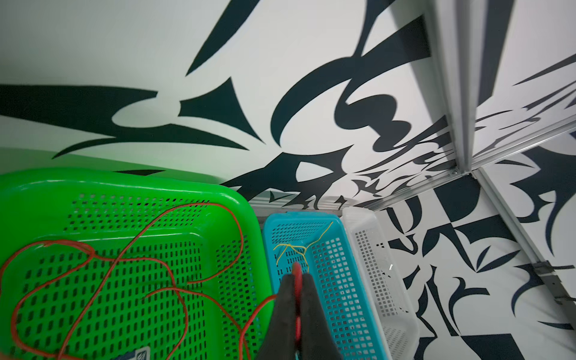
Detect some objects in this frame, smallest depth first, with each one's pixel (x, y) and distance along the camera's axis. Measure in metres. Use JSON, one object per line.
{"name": "green plastic basket", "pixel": [106, 210], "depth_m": 0.217}
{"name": "blue plastic basket", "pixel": [356, 333], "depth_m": 0.435}
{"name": "white plastic basket", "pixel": [387, 290], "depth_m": 0.647}

